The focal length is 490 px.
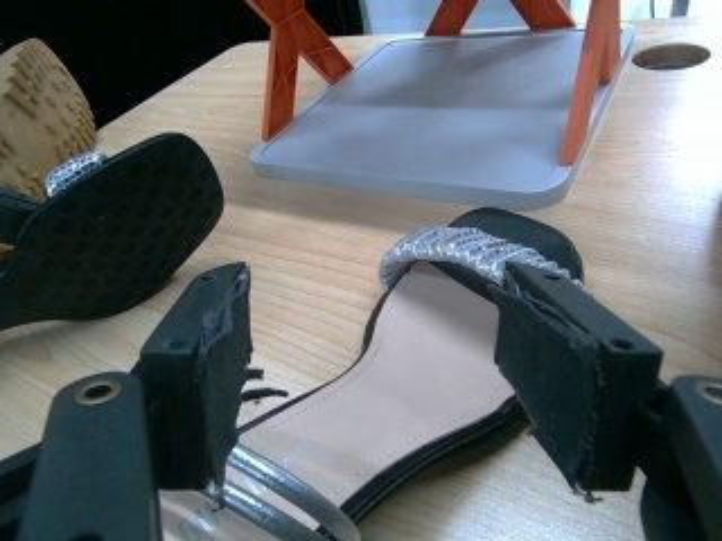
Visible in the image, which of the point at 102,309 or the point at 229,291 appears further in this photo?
the point at 102,309

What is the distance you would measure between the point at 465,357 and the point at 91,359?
0.685 feet

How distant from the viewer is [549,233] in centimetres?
23.8

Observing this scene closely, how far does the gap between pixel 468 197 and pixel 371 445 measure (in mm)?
185

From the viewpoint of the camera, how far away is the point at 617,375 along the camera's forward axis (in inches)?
2.82

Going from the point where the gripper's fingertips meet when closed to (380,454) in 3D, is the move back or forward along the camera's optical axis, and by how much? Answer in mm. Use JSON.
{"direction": "forward", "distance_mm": 45}

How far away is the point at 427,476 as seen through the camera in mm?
185

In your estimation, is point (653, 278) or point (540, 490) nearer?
point (540, 490)

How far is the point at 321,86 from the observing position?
49.6cm

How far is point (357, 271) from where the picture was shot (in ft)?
0.914

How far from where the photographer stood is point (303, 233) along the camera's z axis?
12.46 inches

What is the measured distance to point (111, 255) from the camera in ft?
0.868

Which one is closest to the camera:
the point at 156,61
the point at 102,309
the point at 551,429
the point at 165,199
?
the point at 551,429

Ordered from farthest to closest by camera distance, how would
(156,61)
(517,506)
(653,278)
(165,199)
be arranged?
(156,61) → (165,199) → (653,278) → (517,506)

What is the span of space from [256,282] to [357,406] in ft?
0.449

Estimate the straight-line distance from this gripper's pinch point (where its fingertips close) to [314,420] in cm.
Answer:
7.4

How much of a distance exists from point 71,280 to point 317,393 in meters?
0.171

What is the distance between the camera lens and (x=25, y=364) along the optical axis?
0.916 feet

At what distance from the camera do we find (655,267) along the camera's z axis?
0.238 metres

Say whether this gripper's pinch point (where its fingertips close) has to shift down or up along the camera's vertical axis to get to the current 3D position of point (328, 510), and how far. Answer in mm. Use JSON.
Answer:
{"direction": "down", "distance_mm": 54}

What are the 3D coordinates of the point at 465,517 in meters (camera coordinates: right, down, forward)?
(0.036, 0.086, 0.173)

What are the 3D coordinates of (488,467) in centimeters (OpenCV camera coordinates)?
(4.7, 7.3, 18.4)

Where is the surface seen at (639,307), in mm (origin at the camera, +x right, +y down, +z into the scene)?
(122, 16, 223)

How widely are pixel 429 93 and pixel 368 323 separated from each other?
25.5 cm

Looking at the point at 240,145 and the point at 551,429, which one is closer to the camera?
the point at 551,429

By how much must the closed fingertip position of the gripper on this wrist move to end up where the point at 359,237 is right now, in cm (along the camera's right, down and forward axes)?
(-0.3, -2.6, 18.9)

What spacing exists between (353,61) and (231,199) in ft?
0.827
